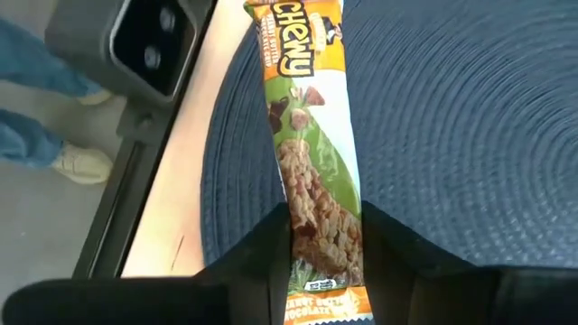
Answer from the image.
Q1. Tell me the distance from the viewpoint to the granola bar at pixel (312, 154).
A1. about 3.6 inches

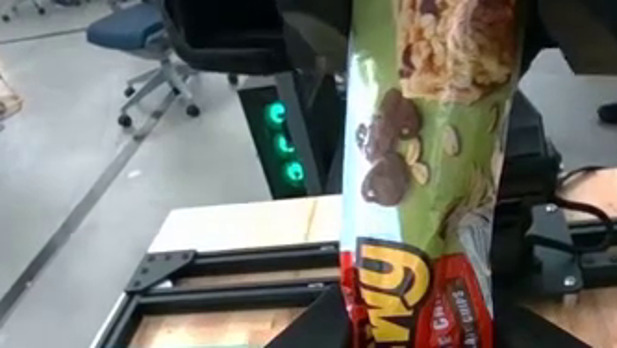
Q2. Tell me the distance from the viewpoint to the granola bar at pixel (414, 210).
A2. about 3.4 inches

